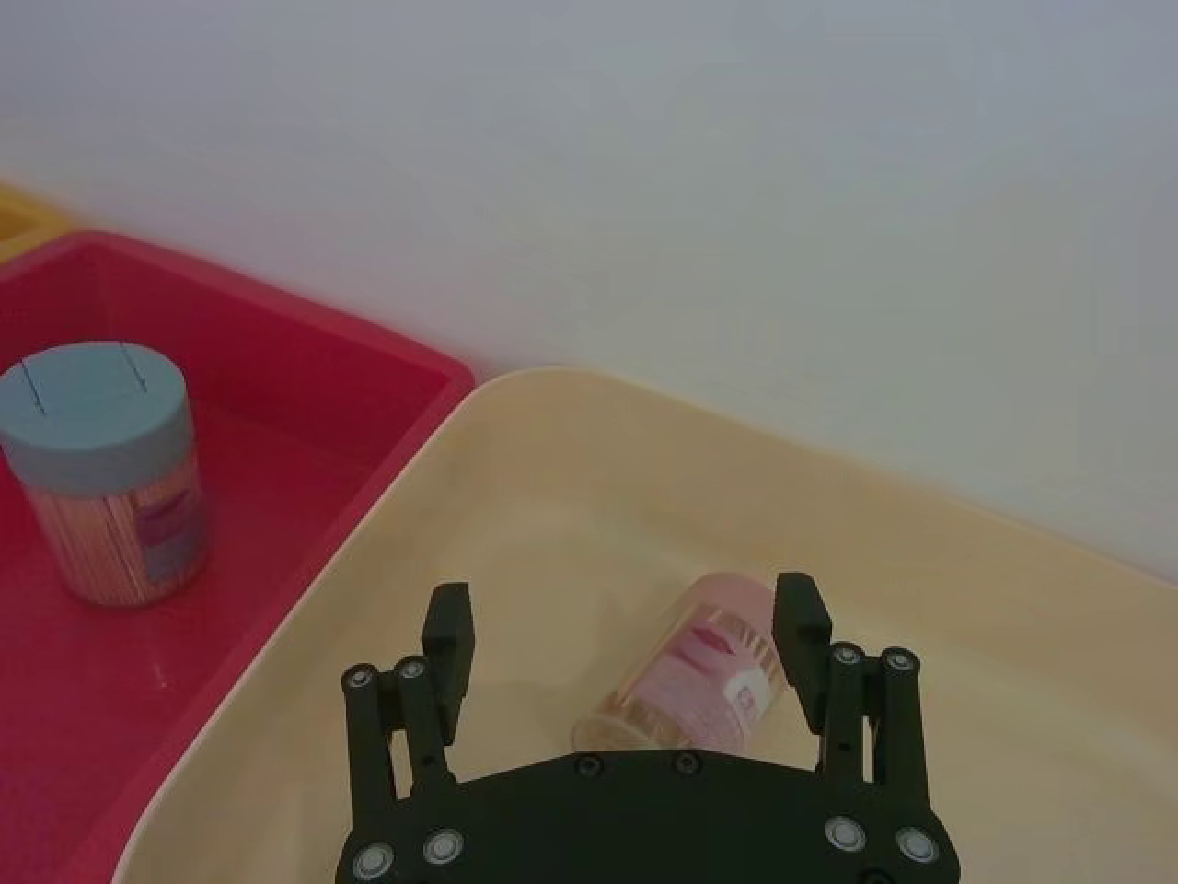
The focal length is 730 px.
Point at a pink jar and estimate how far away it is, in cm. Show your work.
Pixel: (698, 680)
Edge pixels: (651, 650), (752, 734)
Size in the image = √((752 − 651)² + (734 − 650)²) = 131 px
Actual size ≈ 4.1 cm
Depth = focal length × actual size ÷ size in the image = 730 × 4.1 ÷ 131 = 22.8 cm
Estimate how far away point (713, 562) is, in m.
0.32
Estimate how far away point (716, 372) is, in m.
0.28
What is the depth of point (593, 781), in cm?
10.8
